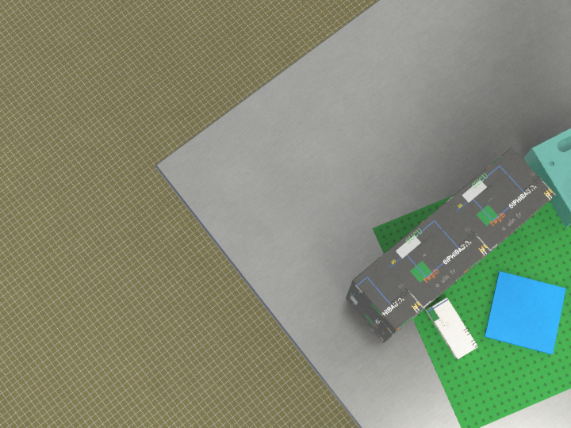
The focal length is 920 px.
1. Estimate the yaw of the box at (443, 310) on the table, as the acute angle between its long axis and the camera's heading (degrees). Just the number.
28
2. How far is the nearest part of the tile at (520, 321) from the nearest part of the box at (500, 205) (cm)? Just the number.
2.3
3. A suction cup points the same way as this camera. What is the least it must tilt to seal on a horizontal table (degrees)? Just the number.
13
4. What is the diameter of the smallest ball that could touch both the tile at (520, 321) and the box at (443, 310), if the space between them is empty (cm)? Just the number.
1.4
